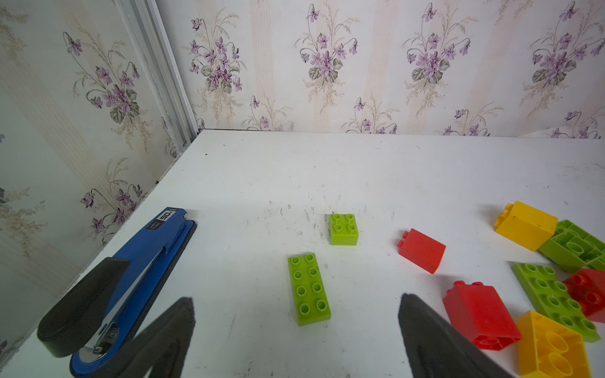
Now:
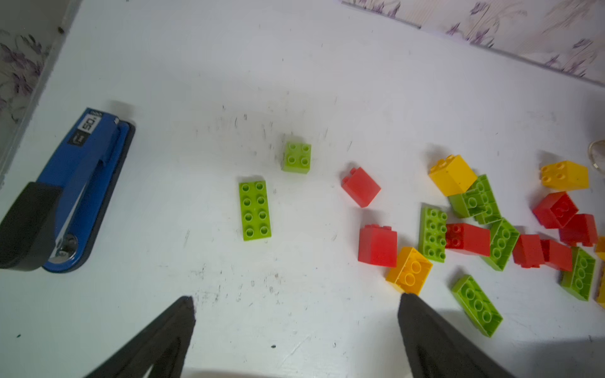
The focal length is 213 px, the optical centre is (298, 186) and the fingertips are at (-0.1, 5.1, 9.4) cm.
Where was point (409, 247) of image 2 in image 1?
[526, 313]
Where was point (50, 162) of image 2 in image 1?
[127, 243]
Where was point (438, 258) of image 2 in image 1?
[586, 330]
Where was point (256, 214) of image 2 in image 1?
[310, 286]
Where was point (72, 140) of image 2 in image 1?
[150, 226]
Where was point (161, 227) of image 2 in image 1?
[206, 315]
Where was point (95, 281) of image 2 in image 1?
out of view
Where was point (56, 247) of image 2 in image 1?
[98, 333]
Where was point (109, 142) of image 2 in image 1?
[175, 232]
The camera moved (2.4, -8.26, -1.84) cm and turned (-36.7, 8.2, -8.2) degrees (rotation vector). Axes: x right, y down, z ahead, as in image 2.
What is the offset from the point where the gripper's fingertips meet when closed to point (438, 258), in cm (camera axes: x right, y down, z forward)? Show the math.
Match in image 1: (586, 330)
Lens distortion: small
With the camera's turn undone = (586, 330) rotated by (36.7, -8.2, 8.2) degrees = (465, 194)
Parallax in y = 194 - 258 = -64 px
Pixels from centre = 194 - 186 = 8 px
Depth = (focal length * move down - pixels from centre * move ahead) / parallax = (213 * (-8.26) - 8 * (-1.84)) / (-64) = (-1759.38 - (-14.72)) / (-64) = -1744.66 / (-64) = 27.3 cm
Right of the camera ≈ 18.1 cm
Down from the camera ≈ 8.7 cm
From the fingertips = (right, down, depth) - fingertips = (18.1, 8.7, 27.3) - (-0.1, 5.1, 9.4) = (18.2, 3.6, 17.9) cm
Between the fingers? no
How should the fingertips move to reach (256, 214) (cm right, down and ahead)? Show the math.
Match in image 1: (310, 286)
Lens distortion: small
With the camera's turn undone = (310, 286) rotated by (36.7, -8.2, 8.2) degrees = (275, 141)
Parallax in y = 141 - 214 = -73 px
Pixels from centre = 141 - 186 = -45 px
Depth = (focal length * move down - pixels from centre * move ahead) / parallax = (213 * (-8.26) - (-45) * (-1.84)) / (-73) = (-1759.38 - 82.8) / (-73) = -1842.18 / (-73) = 25.2 cm
Right of the camera ≈ -5.0 cm
Down from the camera ≈ 3.1 cm
From the fingertips = (right, down, depth) - fingertips = (-5.0, 3.1, 25.2) - (-0.1, 5.1, 9.4) = (-4.9, -2.0, 15.8) cm
Between the fingers? no
